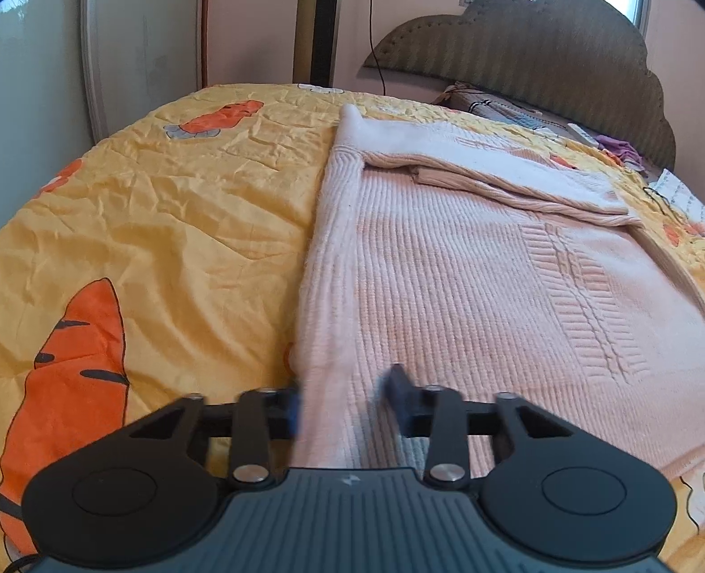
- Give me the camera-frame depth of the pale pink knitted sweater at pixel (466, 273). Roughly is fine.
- 22 centimeters.
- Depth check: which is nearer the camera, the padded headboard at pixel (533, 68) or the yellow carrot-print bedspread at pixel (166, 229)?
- The yellow carrot-print bedspread.
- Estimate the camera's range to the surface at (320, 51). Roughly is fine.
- 83 centimeters.
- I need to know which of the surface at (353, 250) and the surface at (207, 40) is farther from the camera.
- The surface at (207, 40).
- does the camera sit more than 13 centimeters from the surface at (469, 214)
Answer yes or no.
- Yes.
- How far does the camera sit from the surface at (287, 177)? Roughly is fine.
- 30 centimeters.
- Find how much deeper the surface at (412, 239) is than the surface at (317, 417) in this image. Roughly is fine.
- 11 centimeters.
